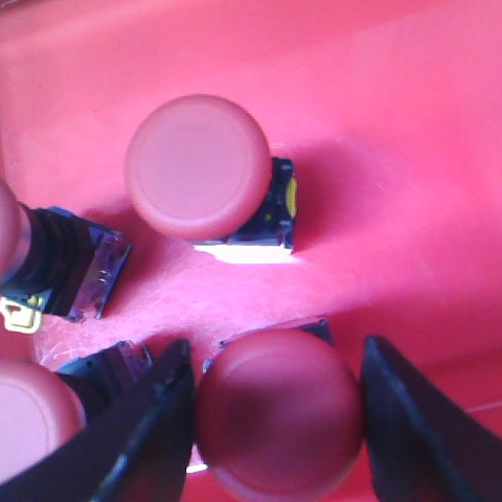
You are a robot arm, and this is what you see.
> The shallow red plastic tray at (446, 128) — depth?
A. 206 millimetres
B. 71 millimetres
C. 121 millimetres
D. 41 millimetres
A
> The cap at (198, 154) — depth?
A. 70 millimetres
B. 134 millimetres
B
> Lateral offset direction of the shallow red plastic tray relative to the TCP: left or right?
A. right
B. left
A
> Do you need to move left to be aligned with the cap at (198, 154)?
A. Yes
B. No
A
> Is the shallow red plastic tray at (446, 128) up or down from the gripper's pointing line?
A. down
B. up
B
